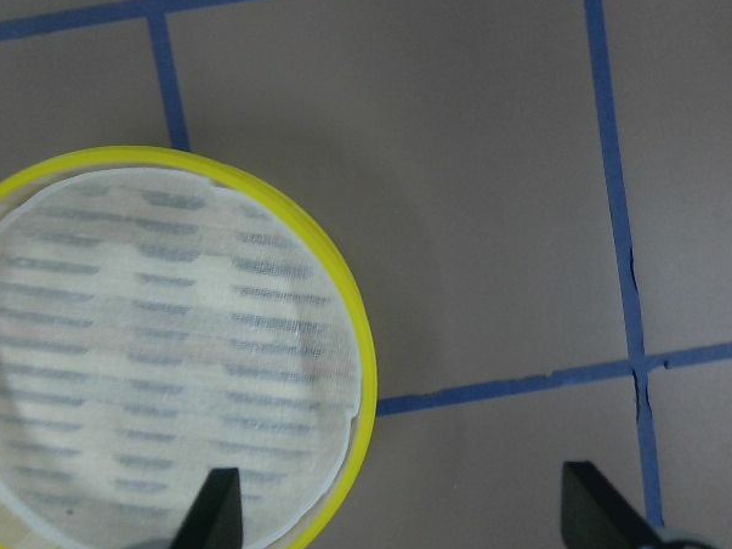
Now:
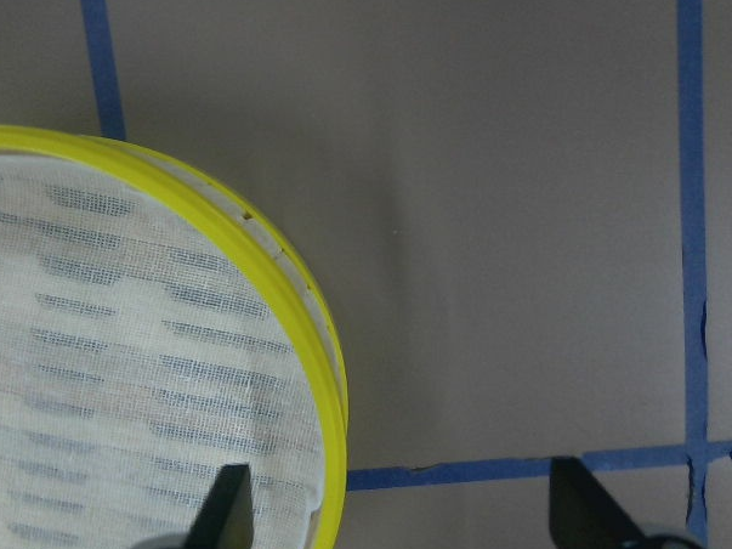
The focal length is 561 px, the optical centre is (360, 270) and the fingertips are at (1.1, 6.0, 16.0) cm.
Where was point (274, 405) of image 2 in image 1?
[317, 344]
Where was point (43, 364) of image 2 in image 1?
[142, 326]
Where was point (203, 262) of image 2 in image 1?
[260, 240]
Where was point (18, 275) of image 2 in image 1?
[122, 259]
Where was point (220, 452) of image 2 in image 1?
[278, 384]
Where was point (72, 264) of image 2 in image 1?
[162, 248]
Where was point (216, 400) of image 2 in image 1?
[273, 344]
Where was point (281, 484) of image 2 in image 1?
[325, 405]
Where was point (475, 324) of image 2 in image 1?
[461, 278]
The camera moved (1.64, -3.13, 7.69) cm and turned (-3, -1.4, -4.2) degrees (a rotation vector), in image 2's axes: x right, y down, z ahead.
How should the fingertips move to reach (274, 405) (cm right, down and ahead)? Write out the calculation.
In image 1: (317, 344)
Lens distortion: small
With the camera's turn undone = (317, 344) rotated by (3, 1.4, 4.2) degrees = (327, 311)
Disparity in y = 311 − 405 = -94 px
Pixels from centre = 311 − 270 = 41 px
Depth = (focal length × move down − pixels from centre × move ahead) / disparity = (561 × (-3.13) − 41 × 7.69) / (-94) = (-1755.93 − 315.29) / (-94) = -2071.22 / (-94) = 22.0 cm
Right of the camera = (x − centre x) × depth / focal length = (274 − 360) × 22.0 / 561 = -3.4 cm
Down from the camera = (y − centre y) × depth / focal length = (405 − 270) × 22.0 / 561 = 5.3 cm
Offset = (right, down, depth) − fingertips = (-3.4, 5.3, 22.0) − (1.1, 6.0, 16.0) = (-4.5, -0.7, 6.0) cm
If I closed now, would that point be between the fingertips? no
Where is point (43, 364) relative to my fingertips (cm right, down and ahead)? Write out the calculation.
In image 1: (142, 326)
Lens distortion: small
With the camera's turn undone = (142, 326) rotated by (3, 1.4, 4.2) degrees = (156, 281)
Disparity in x = 156 − 43 = 113 px
Pixels from centre = 156 − 360 = -204 px
Depth = (focal length × move right − pixels from centre × move ahead) / disparity = (561 × 1.64 − (-204) × 7.69) / 113 = (920.04 − (-1568.76)) / 113 = 2488.8 / 113 = 22.0 cm
Right of the camera = (x − centre x) × depth / focal length = (43 − 360) × 22.0 / 561 = -12.4 cm
Down from the camera = (y − centre y) × depth / focal length = (364 − 270) × 22.0 / 561 = 3.7 cm
Offset = (right, down, depth) − fingertips = (-12.4, 3.7, 22.0) − (1.1, 6.0, 16.0) = (-13.5, -2.3, 6.0) cm
If I closed now, would that point be between the fingertips? no
